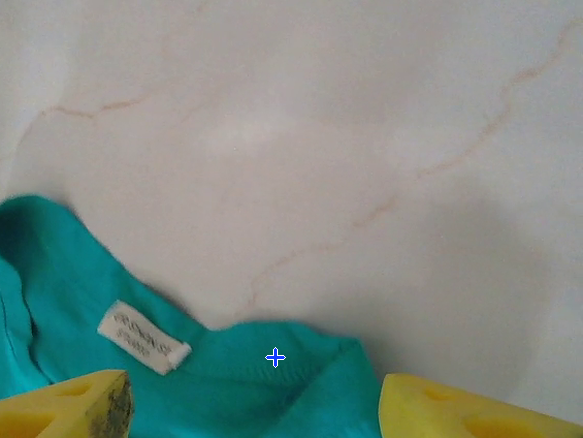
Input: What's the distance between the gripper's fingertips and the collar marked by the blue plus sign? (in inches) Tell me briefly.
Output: That's about 2.3 in.
